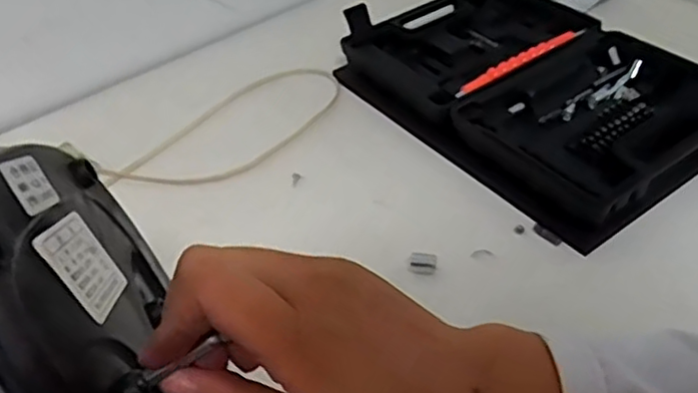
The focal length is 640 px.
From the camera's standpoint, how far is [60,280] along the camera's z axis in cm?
22.4

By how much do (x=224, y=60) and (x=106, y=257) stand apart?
21.35 inches

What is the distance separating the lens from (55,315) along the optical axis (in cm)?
20.9

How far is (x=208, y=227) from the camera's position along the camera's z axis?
0.525 metres

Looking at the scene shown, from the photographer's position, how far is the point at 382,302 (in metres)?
0.230

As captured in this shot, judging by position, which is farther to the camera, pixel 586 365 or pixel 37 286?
pixel 586 365

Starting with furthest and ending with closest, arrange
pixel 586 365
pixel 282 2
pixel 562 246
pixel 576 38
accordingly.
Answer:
pixel 282 2 → pixel 576 38 → pixel 562 246 → pixel 586 365

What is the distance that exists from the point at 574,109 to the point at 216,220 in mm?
317

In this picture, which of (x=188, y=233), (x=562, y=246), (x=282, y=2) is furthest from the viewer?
(x=282, y=2)

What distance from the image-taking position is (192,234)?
520mm

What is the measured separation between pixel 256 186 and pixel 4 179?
33.7cm

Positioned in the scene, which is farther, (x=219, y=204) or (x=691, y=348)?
(x=219, y=204)

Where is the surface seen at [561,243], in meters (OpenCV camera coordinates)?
(0.157, 0.034, 0.455)

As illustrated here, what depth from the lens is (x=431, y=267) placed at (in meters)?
0.451

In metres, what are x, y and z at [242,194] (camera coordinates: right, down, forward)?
(-0.087, 0.000, 0.552)

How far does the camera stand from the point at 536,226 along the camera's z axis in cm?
47.0

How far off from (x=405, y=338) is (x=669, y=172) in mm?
326

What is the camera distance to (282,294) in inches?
8.35

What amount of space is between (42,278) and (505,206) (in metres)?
0.359

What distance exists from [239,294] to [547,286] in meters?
0.300

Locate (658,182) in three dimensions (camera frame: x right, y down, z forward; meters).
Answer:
(0.229, -0.010, 0.448)

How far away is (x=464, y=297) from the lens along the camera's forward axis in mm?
444

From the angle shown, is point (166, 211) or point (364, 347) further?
point (166, 211)
